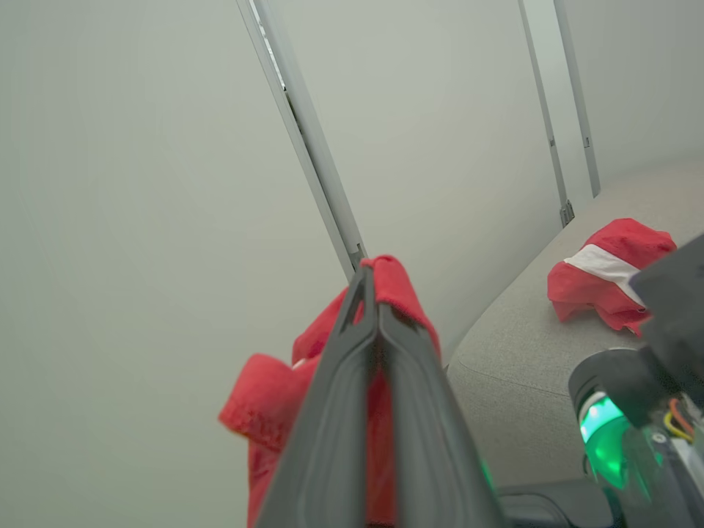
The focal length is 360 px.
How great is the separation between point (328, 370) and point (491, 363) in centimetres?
50.8

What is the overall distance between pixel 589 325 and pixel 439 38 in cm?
86.3

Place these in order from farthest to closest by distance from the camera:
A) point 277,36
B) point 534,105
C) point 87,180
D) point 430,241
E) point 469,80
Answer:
point 534,105
point 469,80
point 430,241
point 277,36
point 87,180

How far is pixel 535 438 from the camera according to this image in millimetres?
436

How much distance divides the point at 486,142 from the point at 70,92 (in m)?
1.02

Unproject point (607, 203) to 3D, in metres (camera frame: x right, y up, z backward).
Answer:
(0.648, 0.153, -0.838)

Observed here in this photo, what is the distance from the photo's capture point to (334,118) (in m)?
0.74

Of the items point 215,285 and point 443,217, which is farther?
point 443,217

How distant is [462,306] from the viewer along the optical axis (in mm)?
1028

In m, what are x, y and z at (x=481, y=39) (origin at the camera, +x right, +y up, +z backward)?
(0.410, 0.715, -1.072)

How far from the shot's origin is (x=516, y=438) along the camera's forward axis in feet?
1.51

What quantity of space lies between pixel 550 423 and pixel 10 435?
0.65 m

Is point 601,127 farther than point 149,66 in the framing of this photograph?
Yes

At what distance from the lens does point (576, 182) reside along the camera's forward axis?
138.3 centimetres

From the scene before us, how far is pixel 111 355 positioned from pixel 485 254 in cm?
96.4

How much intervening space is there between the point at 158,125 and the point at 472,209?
2.721 ft

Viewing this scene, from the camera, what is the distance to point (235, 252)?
0.62 m

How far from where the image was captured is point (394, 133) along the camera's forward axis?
0.85 metres

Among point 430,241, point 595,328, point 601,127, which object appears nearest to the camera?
point 595,328

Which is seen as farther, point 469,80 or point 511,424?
point 469,80

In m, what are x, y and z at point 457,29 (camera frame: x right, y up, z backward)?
(0.307, 0.689, -0.994)

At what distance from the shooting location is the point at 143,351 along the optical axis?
1.764ft

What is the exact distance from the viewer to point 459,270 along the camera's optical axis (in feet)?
3.33
